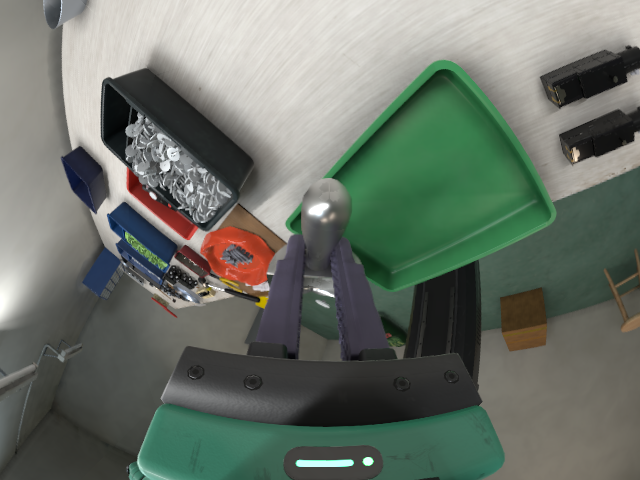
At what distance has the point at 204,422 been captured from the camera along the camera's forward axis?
3.7cm

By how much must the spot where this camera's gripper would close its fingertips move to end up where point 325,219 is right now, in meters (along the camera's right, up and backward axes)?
(0.003, 0.013, 0.073)

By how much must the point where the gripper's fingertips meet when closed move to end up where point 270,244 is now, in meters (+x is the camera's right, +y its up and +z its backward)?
(-0.087, -0.003, -0.260)

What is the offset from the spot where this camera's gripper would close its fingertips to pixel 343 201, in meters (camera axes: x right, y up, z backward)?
(0.010, 0.020, 0.074)

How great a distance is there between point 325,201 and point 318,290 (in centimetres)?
21.9

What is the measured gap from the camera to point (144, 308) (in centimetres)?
211.0

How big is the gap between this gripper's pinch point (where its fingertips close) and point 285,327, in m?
0.09

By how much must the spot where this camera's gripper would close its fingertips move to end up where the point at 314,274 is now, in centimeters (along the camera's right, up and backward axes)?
(-0.3, -2.0, -0.1)

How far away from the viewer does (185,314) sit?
241.3cm

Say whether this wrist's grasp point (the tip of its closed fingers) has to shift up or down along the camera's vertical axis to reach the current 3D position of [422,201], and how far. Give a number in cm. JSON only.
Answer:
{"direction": "up", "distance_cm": 4.8}

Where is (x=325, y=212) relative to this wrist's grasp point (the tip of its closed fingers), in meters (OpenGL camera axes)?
(0.003, 0.015, 0.075)

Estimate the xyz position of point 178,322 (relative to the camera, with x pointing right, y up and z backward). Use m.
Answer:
(-1.596, -0.930, -2.329)

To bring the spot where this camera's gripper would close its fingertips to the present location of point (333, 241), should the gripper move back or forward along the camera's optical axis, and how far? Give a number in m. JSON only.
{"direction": "back", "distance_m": 0.053}

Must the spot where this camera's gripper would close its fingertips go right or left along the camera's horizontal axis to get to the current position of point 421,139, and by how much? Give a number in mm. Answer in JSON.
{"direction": "right", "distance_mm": 95}

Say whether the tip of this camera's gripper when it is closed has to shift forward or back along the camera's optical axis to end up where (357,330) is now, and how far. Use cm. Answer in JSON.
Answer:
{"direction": "back", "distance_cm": 8.5}

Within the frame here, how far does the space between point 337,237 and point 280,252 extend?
0.238 feet

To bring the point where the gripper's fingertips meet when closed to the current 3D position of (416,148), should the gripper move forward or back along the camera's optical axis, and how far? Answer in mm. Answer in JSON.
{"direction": "forward", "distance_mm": 41}

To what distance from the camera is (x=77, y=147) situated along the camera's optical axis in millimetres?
371

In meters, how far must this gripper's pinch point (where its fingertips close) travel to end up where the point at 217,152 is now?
0.17
